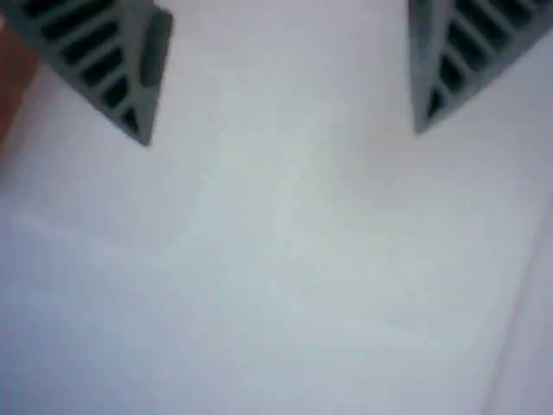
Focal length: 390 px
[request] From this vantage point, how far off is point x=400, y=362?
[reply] 179 mm.
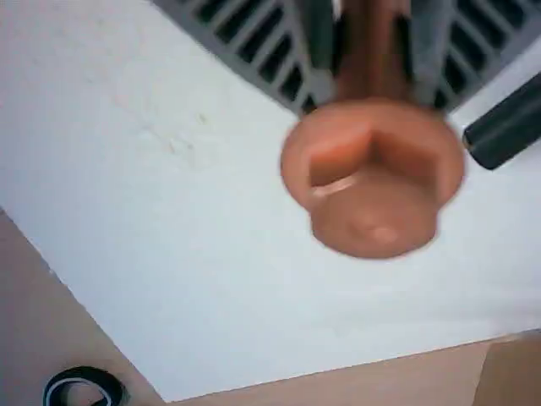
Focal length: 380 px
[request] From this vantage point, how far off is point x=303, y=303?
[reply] 294 mm.
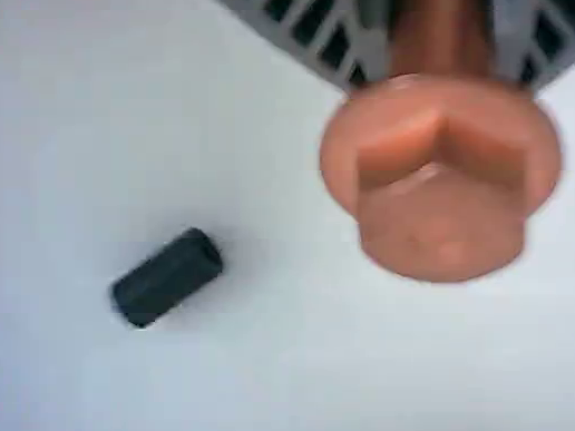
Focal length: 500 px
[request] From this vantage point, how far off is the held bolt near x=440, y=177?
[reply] 66 mm.
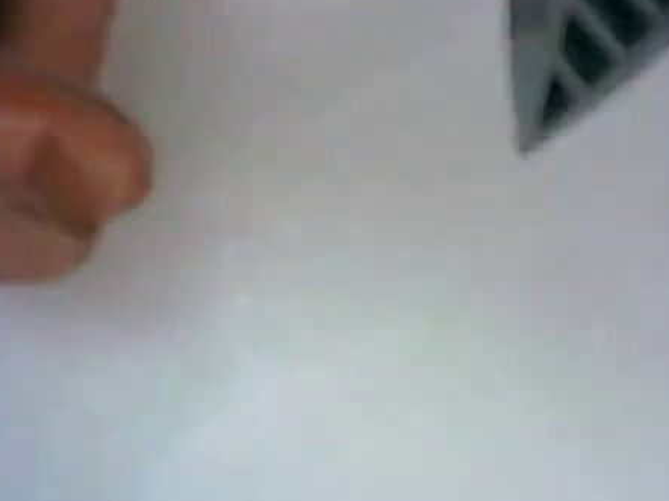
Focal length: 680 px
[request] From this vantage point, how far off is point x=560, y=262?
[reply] 144 mm.
